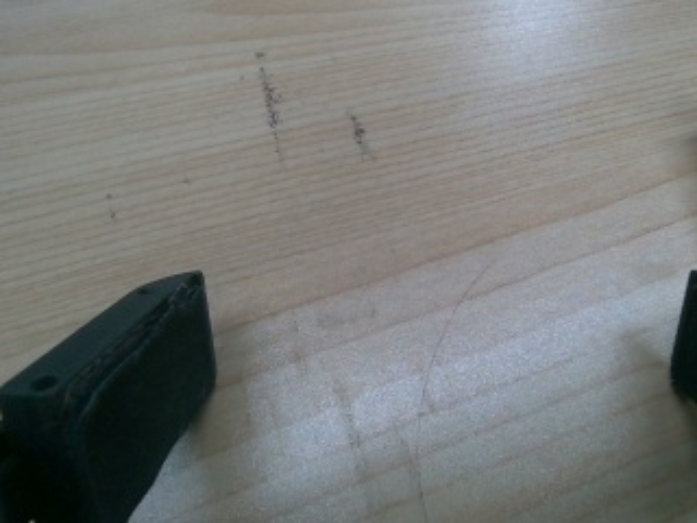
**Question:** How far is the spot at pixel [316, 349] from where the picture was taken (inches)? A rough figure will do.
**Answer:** 4 inches

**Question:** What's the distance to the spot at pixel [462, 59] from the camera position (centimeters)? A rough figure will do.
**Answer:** 13 centimeters

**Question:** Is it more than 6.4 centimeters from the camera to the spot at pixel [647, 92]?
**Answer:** Yes

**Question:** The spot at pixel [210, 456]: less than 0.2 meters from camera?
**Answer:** Yes

